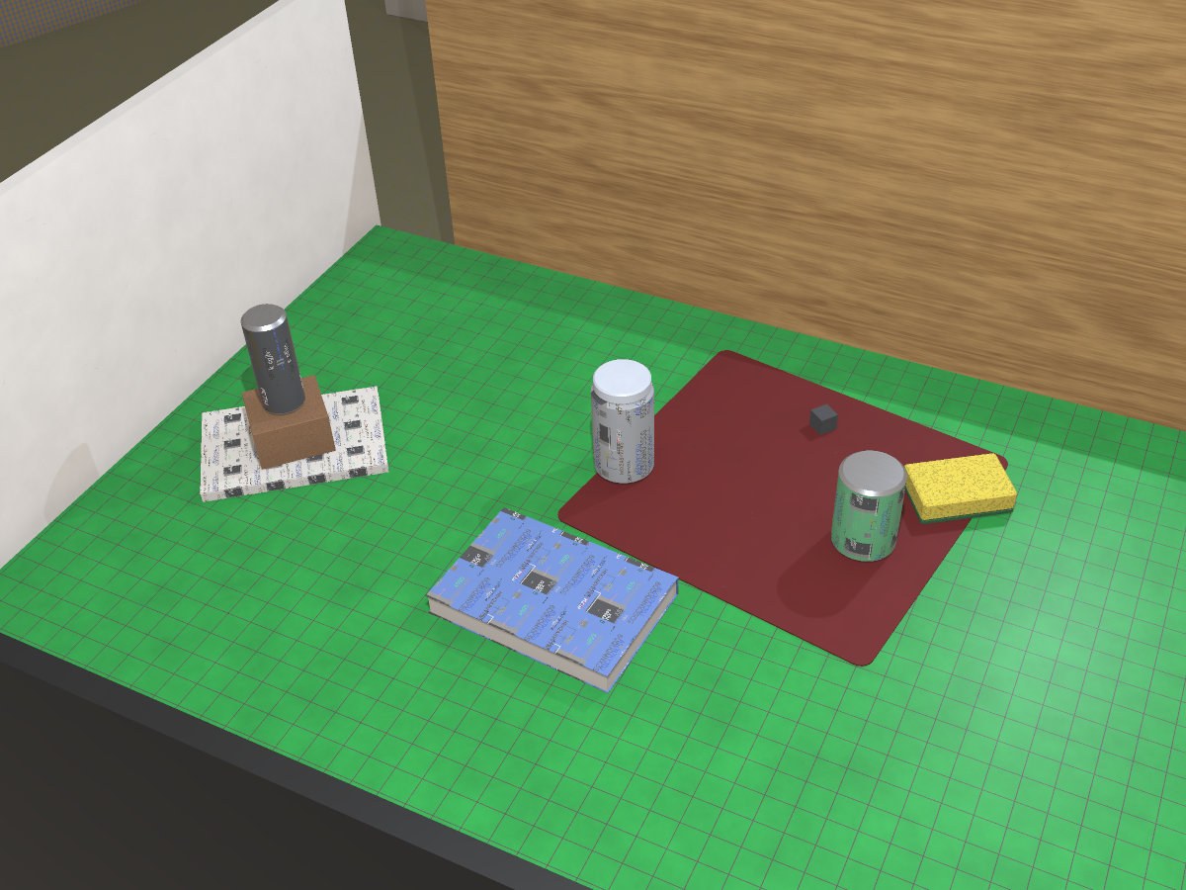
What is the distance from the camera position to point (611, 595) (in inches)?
57.17

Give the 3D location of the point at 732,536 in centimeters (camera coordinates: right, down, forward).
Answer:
(16.3, 10.6, 154.9)

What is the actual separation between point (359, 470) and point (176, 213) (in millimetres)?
394

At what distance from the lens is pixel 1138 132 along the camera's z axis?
5.567 feet

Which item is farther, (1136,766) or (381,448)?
(381,448)

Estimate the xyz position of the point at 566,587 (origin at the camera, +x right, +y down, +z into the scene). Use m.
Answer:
(-0.029, 0.157, 1.463)

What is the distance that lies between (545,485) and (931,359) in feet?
2.449

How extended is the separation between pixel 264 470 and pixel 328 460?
79mm

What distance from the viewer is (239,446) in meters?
1.678

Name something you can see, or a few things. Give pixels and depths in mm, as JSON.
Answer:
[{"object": "box", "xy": [290, 428], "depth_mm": 1619}, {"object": "can", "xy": [868, 505], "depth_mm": 1450}]

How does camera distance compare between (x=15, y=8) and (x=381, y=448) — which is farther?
(x=15, y=8)

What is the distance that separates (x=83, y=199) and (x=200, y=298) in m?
0.256

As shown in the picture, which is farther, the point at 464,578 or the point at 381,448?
the point at 381,448

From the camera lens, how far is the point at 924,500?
153.7cm

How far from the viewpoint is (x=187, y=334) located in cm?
174.1

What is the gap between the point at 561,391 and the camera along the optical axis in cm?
176.0

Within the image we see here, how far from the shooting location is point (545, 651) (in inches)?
55.35

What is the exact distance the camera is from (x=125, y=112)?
1.535 m
